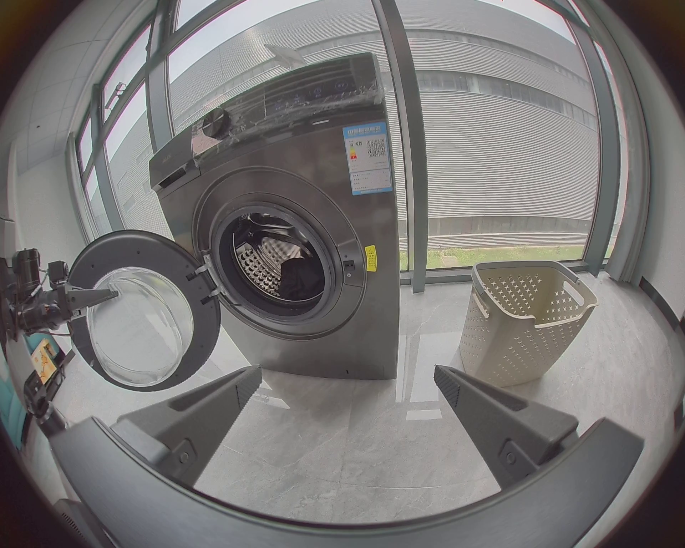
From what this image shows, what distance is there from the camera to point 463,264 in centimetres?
96.9

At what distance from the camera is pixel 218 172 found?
294 millimetres

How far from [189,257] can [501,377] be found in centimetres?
93.9

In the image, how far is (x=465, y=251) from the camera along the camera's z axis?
92.8 centimetres

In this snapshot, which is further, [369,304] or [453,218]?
[453,218]

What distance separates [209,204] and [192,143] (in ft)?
0.45

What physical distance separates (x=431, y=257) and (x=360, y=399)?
80.9cm

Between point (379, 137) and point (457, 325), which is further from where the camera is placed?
point (457, 325)

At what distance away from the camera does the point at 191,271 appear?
1.257ft

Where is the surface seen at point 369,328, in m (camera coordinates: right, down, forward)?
(0.066, 0.136, 0.445)

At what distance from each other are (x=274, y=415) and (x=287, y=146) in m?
0.75

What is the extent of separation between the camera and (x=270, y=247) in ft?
2.04

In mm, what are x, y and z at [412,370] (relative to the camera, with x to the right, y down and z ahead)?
(248, 345, 594)

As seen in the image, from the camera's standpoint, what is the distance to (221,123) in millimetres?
240

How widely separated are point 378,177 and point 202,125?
0.36 m

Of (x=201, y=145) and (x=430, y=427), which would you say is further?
(x=430, y=427)

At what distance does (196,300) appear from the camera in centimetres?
40.5

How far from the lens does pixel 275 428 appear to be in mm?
473

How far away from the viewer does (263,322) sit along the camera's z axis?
51.3cm

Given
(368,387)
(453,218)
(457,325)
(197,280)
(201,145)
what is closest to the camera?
(201,145)

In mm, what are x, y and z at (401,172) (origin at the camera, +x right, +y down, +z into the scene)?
(270, -466, 764)

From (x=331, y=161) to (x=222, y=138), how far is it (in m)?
0.21

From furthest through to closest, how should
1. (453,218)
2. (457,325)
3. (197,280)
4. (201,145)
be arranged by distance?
1. (453,218)
2. (457,325)
3. (197,280)
4. (201,145)
